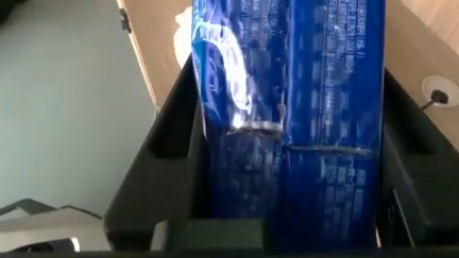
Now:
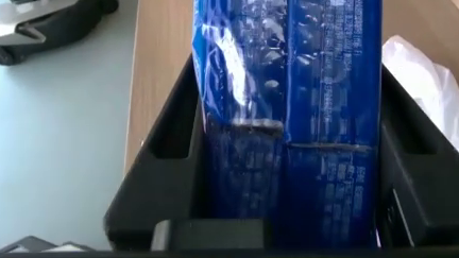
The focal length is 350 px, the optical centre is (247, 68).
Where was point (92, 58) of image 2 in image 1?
[13, 46]
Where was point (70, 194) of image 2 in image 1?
[18, 173]
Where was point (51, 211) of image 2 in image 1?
[0, 192]
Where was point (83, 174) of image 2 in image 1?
[28, 153]
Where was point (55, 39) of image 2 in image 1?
out of view
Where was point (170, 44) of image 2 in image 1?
out of view
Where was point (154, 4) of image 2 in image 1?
out of view
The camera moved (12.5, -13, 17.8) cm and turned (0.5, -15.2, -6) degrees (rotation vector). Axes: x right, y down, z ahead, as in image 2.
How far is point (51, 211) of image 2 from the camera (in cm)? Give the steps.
Match in image 1: (0, 192)
Lens distortion: small
With the camera's turn undone = (0, 192) rotated by (-0.5, 15.2, 6) degrees = (109, 160)
Shift in x = 109 − 51 = 58 px
Pixels from centre = 109 − 247 = -138 px
Depth = (focal length × move right − pixels from centre × move ahead) / shift = (350 × 12.5 − (-138) × 17.8) / 58 = (4375 − (-2456.4)) / 58 = 6831.4 / 58 = 117.8 cm
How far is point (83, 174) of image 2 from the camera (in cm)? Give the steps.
Match in image 1: (28, 153)
Lens distortion: small
With the camera's turn undone = (28, 153) rotated by (-0.5, 15.2, 6) degrees = (134, 130)
Shift in x = 134 − 83 = 51 px
Pixels from centre = 134 − 247 = -113 px
Depth = (focal length × move right − pixels from centre × move ahead) / shift = (350 × 12.5 − (-113) × 17.8) / 51 = (4375 − (-2011.4)) / 51 = 6386.4 / 51 = 125.2 cm
